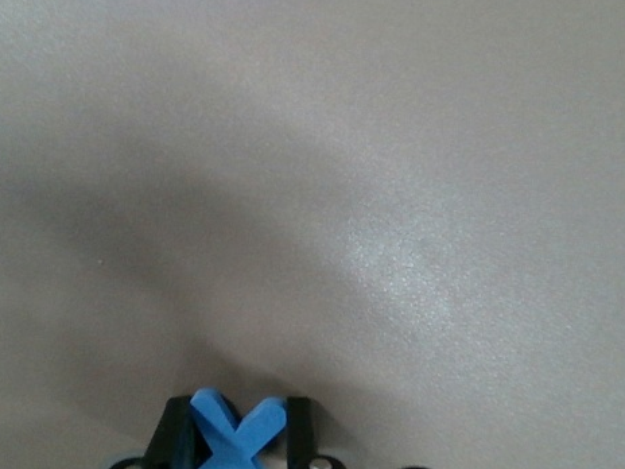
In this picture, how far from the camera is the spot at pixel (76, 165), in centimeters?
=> Somewhere near 14.9 cm.
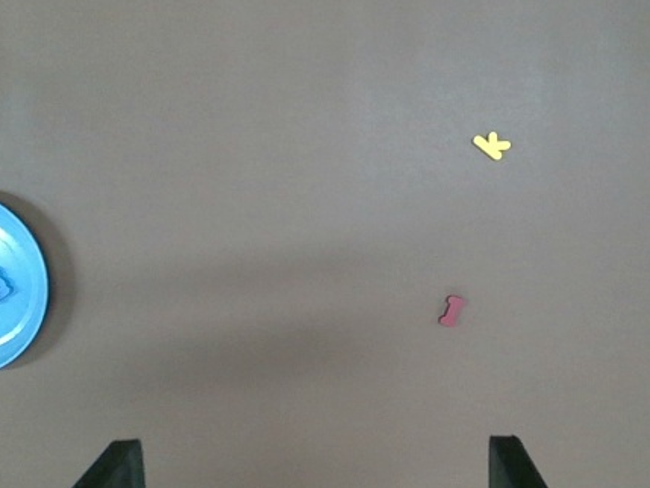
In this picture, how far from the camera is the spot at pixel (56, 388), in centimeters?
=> Somewhere near 65.8 cm.
